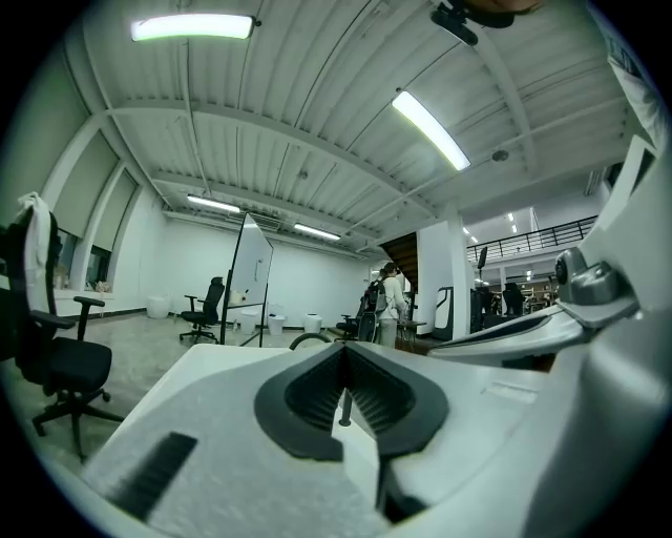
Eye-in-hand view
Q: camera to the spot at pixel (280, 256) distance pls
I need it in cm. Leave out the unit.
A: 432
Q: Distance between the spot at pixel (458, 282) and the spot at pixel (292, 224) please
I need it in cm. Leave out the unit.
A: 365
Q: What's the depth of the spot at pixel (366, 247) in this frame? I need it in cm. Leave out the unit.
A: 459
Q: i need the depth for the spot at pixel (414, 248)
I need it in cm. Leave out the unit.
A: 400
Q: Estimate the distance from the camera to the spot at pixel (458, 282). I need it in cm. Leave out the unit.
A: 219
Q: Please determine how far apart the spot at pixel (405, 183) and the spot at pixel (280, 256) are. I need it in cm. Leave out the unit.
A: 357
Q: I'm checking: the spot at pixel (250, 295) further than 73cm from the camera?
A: yes
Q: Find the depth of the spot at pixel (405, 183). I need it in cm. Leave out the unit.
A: 227
